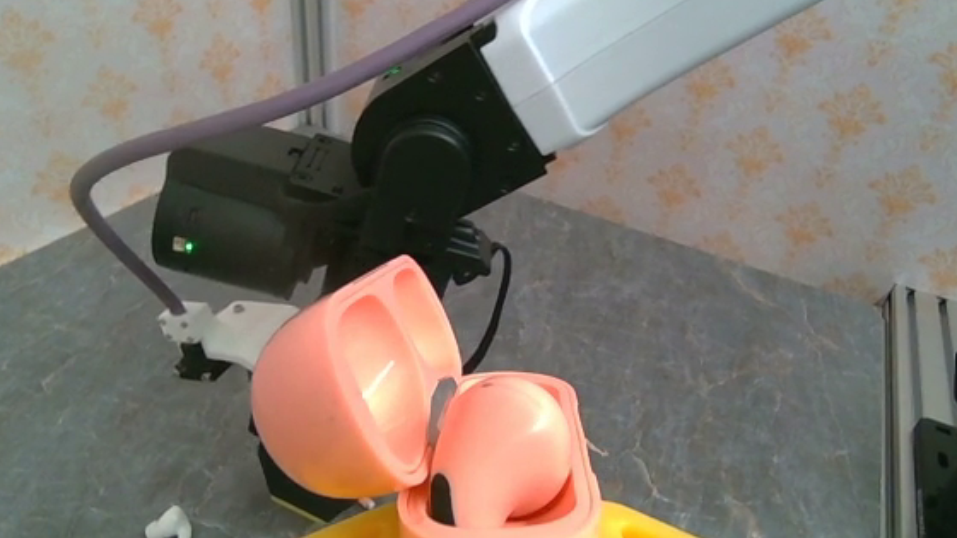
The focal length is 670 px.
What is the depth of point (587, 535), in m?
0.064
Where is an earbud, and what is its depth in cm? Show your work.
Pixel: (501, 463)
Edges: (434, 452), (569, 452)
Size in the image = 569 - 434 = 135 px
Actual size: about 1.4 cm
Distance = focal length * actual size / size in the image = 670 * 1.4 / 135 = 6.9 cm
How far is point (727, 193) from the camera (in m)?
0.721
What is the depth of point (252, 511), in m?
0.403
